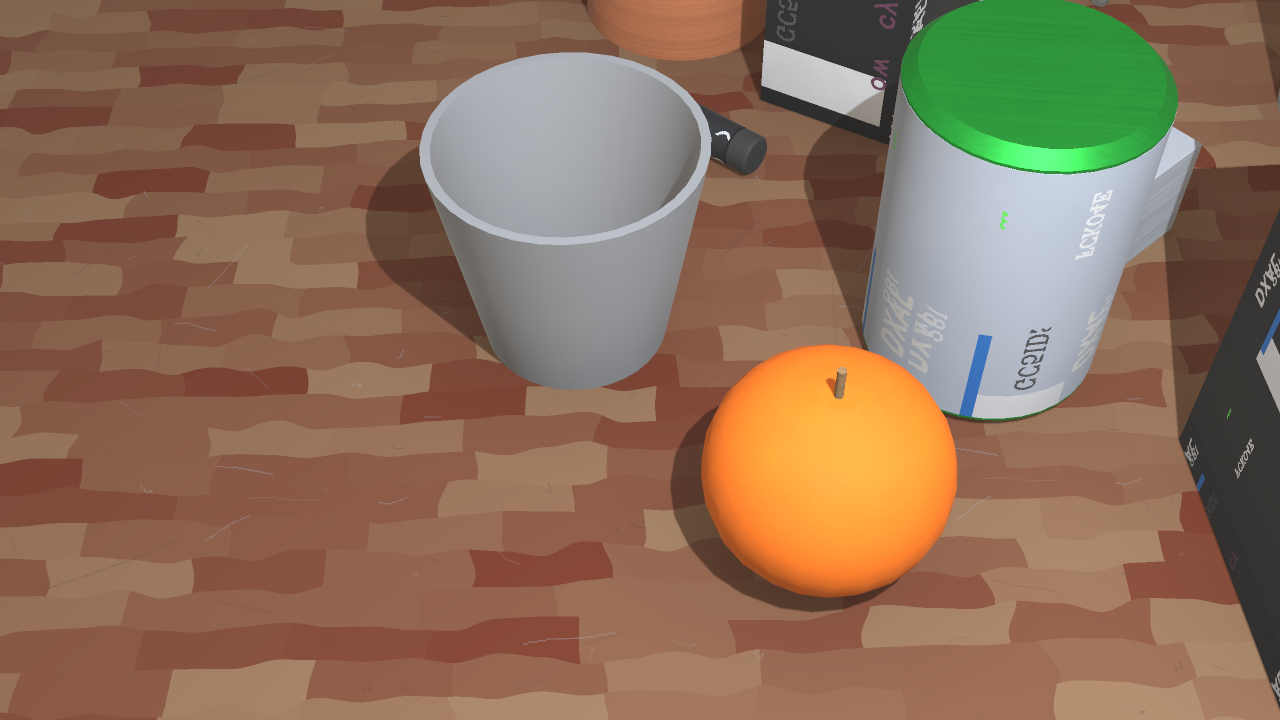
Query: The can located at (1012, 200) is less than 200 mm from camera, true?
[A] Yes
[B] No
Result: B
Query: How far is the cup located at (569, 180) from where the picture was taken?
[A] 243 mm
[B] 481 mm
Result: B
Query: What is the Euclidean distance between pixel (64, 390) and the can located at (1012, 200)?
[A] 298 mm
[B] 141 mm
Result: A
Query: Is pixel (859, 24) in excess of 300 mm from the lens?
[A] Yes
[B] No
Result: A
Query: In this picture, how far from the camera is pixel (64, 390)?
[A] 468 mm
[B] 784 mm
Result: A
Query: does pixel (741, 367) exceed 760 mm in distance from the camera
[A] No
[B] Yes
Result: A
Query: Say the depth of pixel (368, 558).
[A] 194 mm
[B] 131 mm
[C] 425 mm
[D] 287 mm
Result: C
